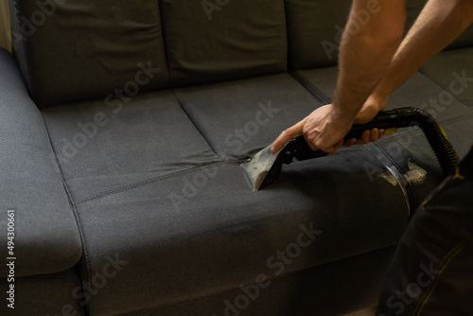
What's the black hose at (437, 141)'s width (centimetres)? My estimate is 4 cm.
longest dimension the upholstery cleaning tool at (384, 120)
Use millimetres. I'd say 464 mm.
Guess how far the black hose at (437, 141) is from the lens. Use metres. Maybe 1.87 m.
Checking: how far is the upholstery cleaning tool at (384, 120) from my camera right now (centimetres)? About 184 cm.
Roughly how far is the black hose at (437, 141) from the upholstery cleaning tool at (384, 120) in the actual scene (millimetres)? Close to 138 mm.
